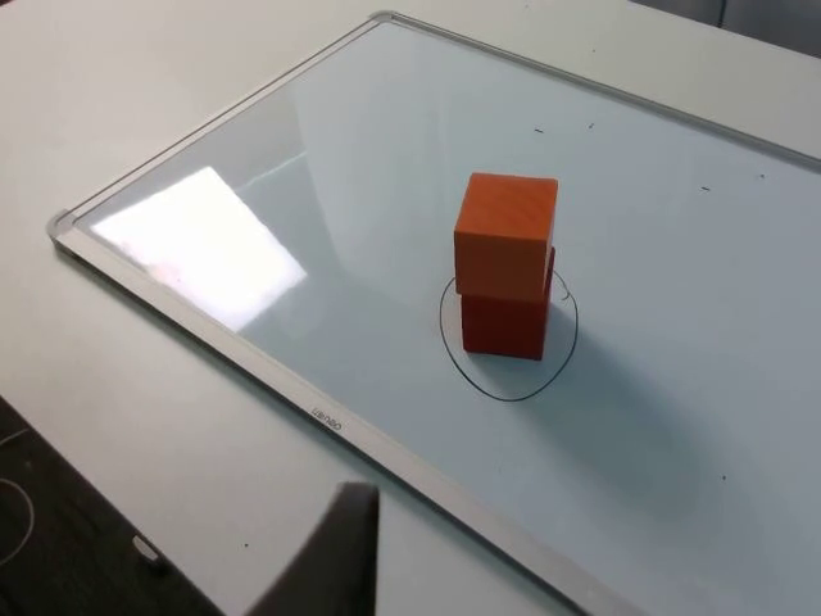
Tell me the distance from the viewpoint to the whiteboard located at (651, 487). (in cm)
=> 41.8
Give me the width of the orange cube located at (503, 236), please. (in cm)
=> 5.0
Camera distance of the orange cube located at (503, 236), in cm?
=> 40.2
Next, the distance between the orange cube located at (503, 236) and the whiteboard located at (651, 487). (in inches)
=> 6.1
